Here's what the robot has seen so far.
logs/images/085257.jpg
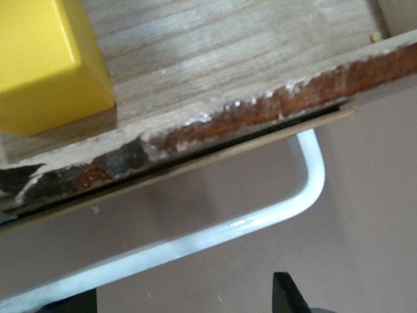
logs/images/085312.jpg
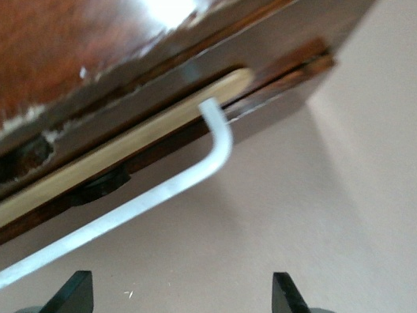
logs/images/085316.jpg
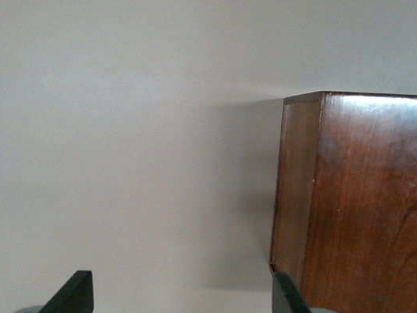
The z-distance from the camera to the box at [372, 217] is 0.407 m.
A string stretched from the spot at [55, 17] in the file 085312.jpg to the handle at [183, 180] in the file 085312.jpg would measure 0.082 m.
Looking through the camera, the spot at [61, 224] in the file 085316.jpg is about 0.637 m away.
